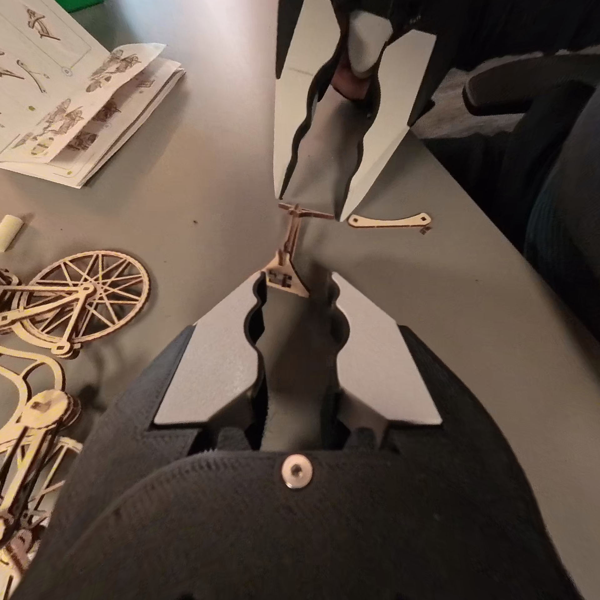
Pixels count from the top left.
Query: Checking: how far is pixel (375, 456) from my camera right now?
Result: About 5.3 cm.
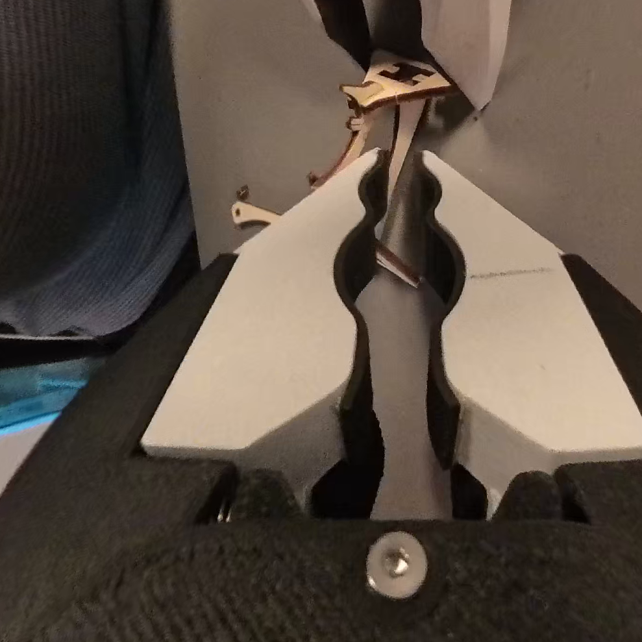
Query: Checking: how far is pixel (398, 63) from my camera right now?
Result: About 13.7 cm.
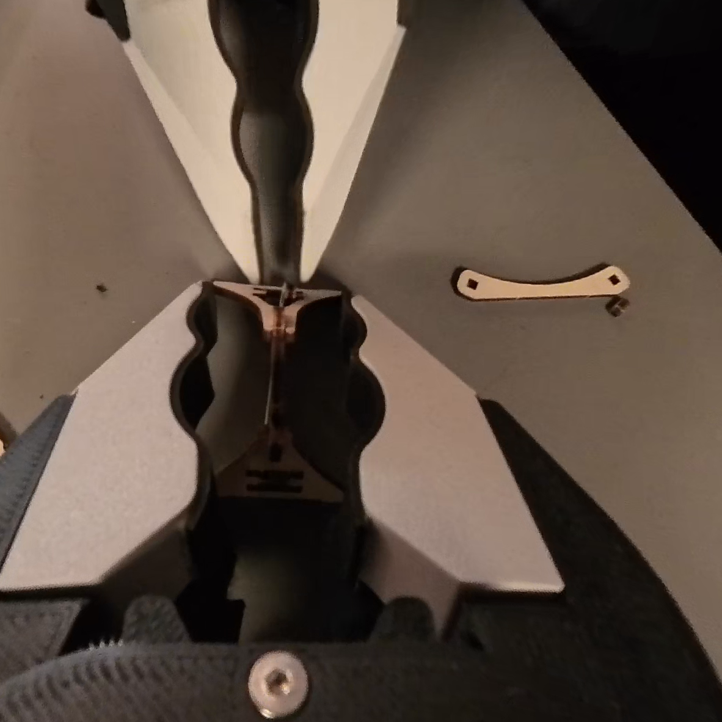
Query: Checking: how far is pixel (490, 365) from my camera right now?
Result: About 16.0 cm.
